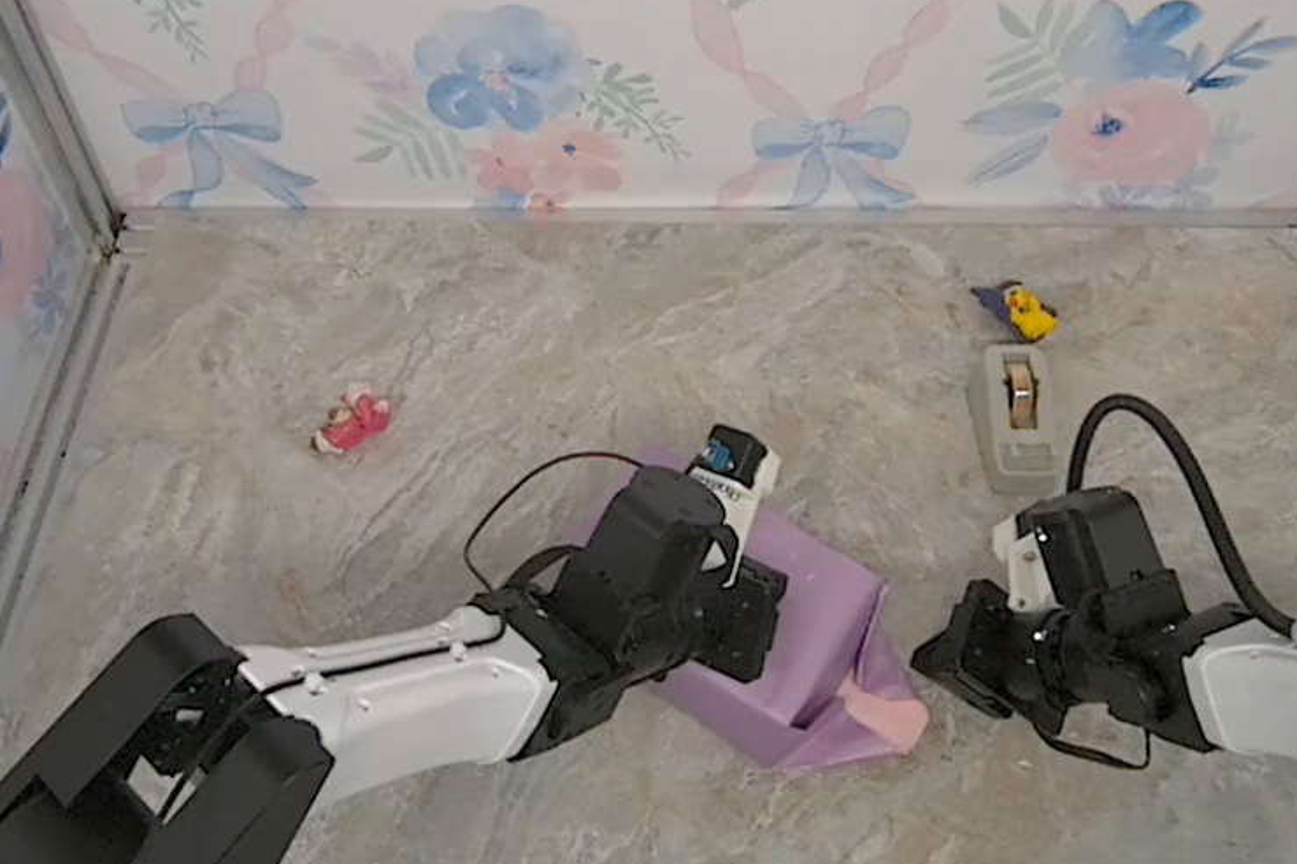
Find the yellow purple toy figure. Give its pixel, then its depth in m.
(1031, 318), 1.145 m
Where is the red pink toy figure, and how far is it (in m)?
(362, 415), 1.066 m
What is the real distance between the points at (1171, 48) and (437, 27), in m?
0.641
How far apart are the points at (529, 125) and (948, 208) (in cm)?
42.1
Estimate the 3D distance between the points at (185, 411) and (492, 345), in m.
0.263
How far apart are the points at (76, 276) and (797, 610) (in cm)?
79.0
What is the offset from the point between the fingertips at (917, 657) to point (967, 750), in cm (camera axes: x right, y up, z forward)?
3.0, -5.8, -2.9
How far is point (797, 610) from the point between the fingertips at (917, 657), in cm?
10.9
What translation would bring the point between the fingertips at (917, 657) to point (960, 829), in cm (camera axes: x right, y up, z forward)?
1.7, -10.1, -6.3
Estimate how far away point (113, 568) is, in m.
1.006
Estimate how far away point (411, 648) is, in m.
0.586
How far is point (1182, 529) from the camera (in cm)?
103.4
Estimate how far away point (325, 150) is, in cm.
122.9
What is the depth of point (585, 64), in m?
1.163
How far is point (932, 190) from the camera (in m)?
1.281
